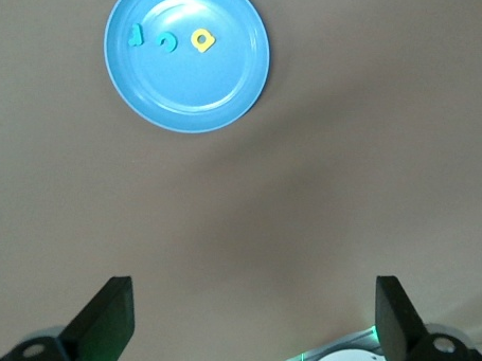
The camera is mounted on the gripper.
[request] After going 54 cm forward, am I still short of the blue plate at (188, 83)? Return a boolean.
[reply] false
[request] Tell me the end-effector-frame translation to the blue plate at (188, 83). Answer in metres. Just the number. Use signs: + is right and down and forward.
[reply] [-0.110, -0.090, 0.369]
